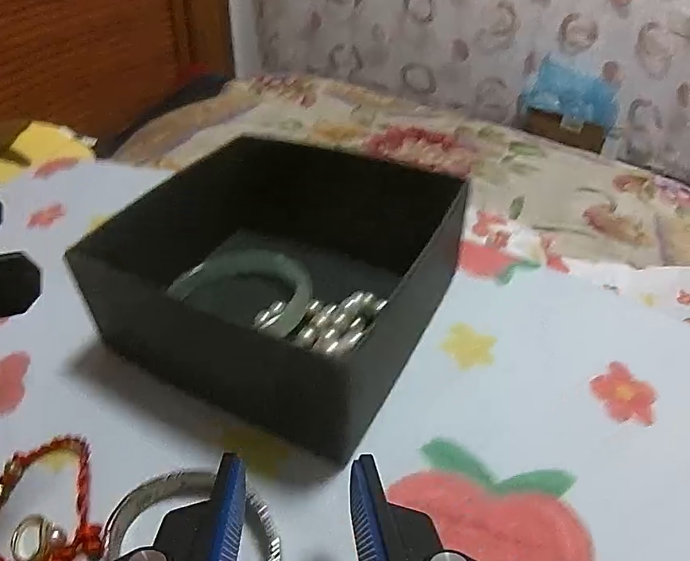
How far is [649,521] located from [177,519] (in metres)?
0.165

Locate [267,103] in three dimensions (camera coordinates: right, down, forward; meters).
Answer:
(-0.193, -0.469, 1.219)

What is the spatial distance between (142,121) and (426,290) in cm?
110.5

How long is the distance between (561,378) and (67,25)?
111.7 centimetres

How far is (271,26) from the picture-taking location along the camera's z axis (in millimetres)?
2065

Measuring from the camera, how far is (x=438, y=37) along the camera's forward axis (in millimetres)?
1814

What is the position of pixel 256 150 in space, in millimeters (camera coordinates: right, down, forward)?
(-46, -71, 257)

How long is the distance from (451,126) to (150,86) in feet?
2.558

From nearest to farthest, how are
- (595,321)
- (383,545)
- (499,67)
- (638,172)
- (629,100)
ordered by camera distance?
(383,545)
(595,321)
(638,172)
(629,100)
(499,67)

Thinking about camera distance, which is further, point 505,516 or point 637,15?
point 637,15

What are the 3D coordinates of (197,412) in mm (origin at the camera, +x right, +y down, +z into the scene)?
(-58, 51, 182)

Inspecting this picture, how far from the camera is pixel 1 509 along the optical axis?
0.139m

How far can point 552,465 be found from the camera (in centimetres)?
16.4

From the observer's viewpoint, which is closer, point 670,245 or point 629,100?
point 670,245

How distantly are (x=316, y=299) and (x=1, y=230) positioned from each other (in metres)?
0.266

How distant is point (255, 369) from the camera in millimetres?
152

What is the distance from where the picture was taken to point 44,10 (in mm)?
765

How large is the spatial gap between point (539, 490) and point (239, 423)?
11.6cm

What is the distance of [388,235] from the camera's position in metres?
0.246

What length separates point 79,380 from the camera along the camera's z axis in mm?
194

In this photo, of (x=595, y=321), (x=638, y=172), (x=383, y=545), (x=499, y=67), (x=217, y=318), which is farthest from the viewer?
(x=499, y=67)

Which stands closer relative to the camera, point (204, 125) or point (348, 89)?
point (204, 125)

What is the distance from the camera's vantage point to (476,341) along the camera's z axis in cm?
21.5
